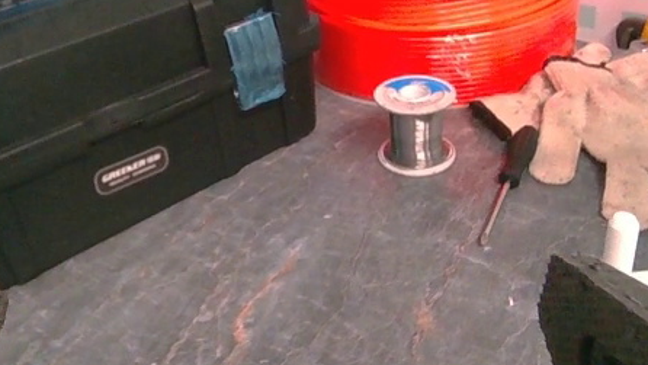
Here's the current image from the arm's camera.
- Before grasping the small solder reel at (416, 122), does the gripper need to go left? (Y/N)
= N
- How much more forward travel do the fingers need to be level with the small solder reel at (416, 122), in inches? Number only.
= 13.4
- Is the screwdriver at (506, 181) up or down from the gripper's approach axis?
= down
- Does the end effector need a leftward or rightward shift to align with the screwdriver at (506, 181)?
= right
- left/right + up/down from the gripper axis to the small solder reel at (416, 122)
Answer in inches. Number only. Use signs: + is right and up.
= [4.4, -5.2]
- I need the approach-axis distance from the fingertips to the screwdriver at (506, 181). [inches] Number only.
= 12.0
